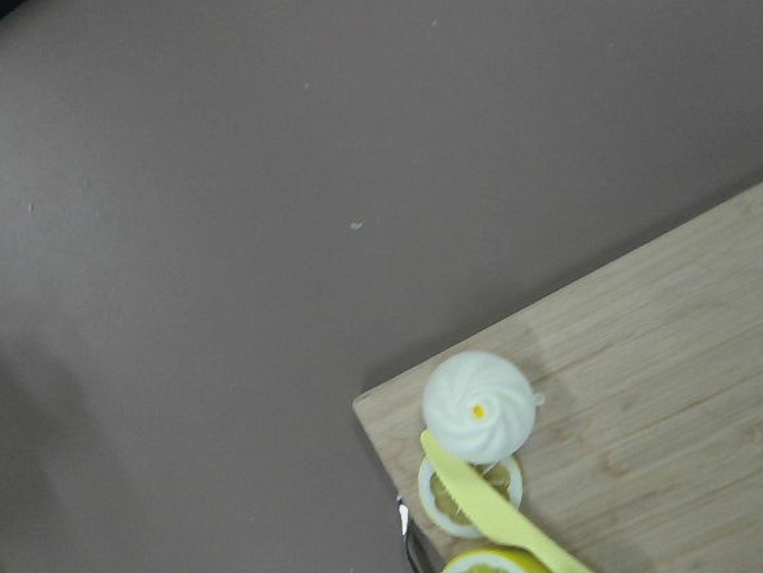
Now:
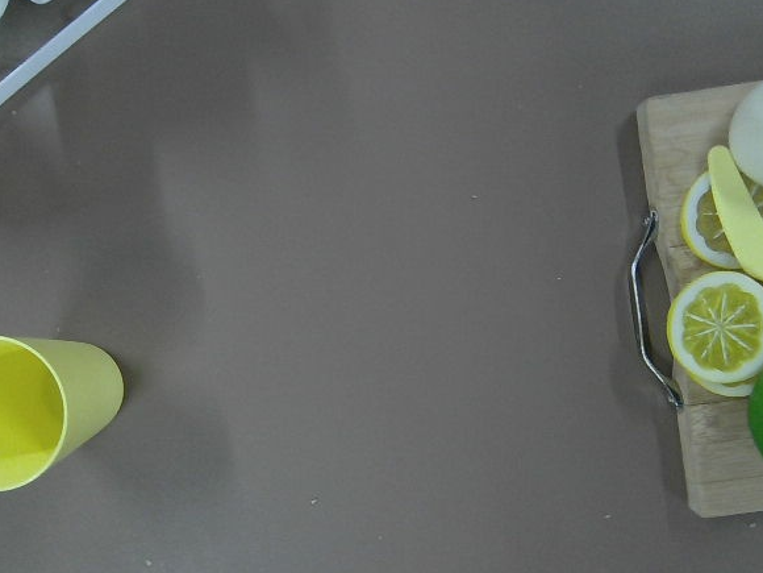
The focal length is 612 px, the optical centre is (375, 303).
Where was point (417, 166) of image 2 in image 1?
[200, 511]
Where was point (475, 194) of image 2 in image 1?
[255, 520]
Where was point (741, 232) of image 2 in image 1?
[474, 504]
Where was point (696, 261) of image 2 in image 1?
[452, 537]
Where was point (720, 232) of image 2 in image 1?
[459, 507]
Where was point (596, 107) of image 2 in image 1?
[325, 409]
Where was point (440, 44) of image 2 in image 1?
[180, 400]
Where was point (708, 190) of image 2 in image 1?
[433, 471]
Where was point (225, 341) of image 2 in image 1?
out of view
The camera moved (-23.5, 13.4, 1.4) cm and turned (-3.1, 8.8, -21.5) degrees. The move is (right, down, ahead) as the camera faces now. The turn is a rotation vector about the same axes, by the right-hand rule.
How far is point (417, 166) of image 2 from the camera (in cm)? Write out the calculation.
Match in image 1: (200, 511)
Lens distortion: small
With the camera's turn undone = (200, 511) rotated by (3.1, -8.8, 21.5) degrees = (35, 388)
Disparity in x = 35 - 417 = -382 px
Pixels from centre = 35 - 375 = -340 px
Depth = (focal length * move right - pixels from centre * move ahead) / disparity = (612 * (-23.5) - (-340) * 1.4) / (-382) = (-14382 - (-476)) / (-382) = -13906 / (-382) = 36.4 cm
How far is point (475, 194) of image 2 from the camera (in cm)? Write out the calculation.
Match in image 1: (255, 520)
Lens distortion: small
With the camera's turn undone = (255, 520) rotated by (3.1, -8.8, 21.5) degrees = (89, 416)
Disparity in x = 89 - 475 = -386 px
Pixels from centre = 89 - 375 = -286 px
Depth = (focal length * move right - pixels from centre * move ahead) / disparity = (612 * (-23.5) - (-286) * 1.4) / (-386) = (-14382 - (-400.4)) / (-386) = -13981.6 / (-386) = 36.2 cm
